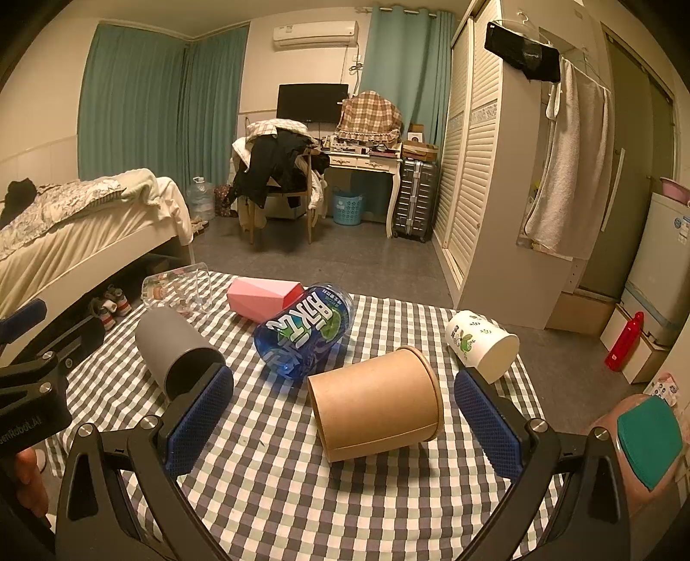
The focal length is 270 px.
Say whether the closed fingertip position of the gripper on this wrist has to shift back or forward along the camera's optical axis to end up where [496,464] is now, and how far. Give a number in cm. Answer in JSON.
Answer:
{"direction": "back", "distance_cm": 6.8}

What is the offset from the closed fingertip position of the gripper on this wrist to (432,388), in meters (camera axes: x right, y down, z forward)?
(0.062, 0.035, 0.046)

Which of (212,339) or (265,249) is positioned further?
(265,249)

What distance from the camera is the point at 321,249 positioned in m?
1.961

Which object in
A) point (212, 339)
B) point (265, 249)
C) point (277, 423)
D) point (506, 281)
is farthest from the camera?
point (265, 249)

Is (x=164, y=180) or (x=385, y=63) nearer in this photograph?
(x=164, y=180)

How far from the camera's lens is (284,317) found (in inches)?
9.80

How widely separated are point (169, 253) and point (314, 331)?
1.753 m

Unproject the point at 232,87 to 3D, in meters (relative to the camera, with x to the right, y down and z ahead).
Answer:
(-1.337, -2.404, 2.271)

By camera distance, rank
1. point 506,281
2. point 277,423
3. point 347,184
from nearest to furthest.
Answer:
point 277,423
point 506,281
point 347,184

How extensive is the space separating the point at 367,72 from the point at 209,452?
9.672 ft

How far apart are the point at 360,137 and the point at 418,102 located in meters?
0.718

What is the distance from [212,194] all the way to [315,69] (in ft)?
5.637

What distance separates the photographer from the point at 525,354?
107.2 centimetres

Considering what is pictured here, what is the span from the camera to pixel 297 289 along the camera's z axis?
32.0cm

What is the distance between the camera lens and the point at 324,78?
2079mm

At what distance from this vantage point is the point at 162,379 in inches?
7.06

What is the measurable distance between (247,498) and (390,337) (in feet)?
0.848

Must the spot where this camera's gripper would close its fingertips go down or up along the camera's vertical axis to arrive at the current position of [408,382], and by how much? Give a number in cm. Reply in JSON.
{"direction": "down", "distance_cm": 3.0}

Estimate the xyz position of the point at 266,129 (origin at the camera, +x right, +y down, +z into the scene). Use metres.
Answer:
(-0.478, -0.971, 1.356)

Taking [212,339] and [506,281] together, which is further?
[506,281]

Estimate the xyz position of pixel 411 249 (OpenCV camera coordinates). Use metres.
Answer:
(0.546, -0.333, 2.139)

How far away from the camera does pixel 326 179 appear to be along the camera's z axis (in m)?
2.560

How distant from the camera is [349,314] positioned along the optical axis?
0.304 metres

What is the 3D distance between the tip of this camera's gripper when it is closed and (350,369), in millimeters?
74

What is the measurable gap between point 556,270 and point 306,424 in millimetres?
1447

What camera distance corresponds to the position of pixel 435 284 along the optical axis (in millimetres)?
1640
